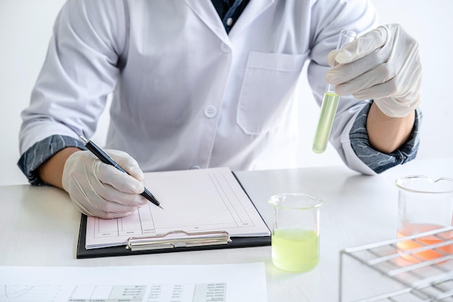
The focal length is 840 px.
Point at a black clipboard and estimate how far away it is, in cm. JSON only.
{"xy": [174, 249], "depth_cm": 94.1}
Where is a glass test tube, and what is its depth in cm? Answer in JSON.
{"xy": [330, 103], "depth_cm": 104.6}
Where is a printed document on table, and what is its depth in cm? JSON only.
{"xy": [184, 208], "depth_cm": 103.1}
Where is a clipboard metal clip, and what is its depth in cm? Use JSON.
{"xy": [177, 240], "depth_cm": 94.6}
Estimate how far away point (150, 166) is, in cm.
135.1
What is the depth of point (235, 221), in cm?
99.4
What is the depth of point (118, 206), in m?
1.008
